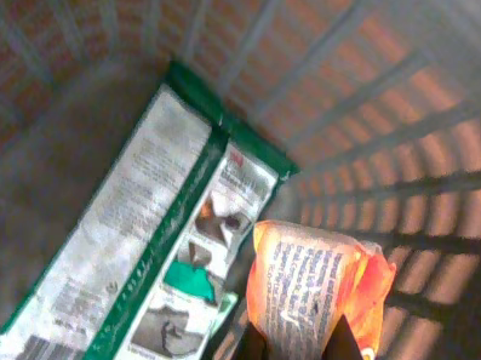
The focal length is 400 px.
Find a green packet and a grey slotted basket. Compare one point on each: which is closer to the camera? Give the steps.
Green packet: pixel (93, 353), depth ≈ 26.5 cm
Grey slotted basket: pixel (398, 79), depth ≈ 19.6 cm
Comparison: 19.6 < 26.5
Closer to the camera: grey slotted basket
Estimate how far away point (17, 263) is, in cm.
30.5
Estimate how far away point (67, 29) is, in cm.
26.6
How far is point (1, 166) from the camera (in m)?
0.298
